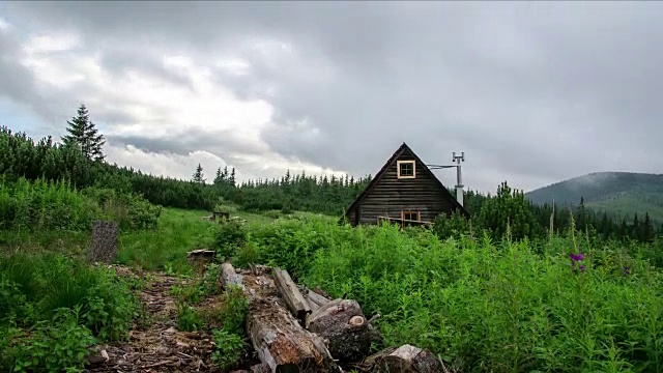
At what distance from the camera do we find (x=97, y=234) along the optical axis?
907cm

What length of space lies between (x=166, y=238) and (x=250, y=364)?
8.27 metres

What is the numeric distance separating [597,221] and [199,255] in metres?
44.8

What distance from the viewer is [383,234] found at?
884 centimetres

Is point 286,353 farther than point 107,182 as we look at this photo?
No

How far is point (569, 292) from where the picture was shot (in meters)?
4.53

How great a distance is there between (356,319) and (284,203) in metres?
39.1

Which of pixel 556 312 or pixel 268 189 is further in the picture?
pixel 268 189

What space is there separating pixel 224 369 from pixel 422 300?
98.5 inches

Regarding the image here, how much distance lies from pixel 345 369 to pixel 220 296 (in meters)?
2.45

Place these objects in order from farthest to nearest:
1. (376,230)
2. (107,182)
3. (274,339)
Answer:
(107,182), (376,230), (274,339)

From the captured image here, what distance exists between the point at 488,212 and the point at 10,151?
51.5ft

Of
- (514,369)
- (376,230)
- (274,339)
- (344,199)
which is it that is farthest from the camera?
(344,199)

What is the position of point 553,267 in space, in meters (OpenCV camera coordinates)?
(2.60, 0.95, 5.53)

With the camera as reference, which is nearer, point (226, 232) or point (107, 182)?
point (226, 232)

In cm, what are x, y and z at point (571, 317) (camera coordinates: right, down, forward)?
(207, 113, 409)

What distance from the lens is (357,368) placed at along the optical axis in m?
4.67

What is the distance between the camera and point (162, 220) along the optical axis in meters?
15.4

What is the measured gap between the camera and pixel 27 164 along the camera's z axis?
16438 mm

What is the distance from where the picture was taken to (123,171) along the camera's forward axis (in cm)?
2875

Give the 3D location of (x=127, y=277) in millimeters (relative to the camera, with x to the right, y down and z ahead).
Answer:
(-3227, 1437, 7488)

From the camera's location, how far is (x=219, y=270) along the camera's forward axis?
24.7 ft

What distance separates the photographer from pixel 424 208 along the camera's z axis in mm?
25969
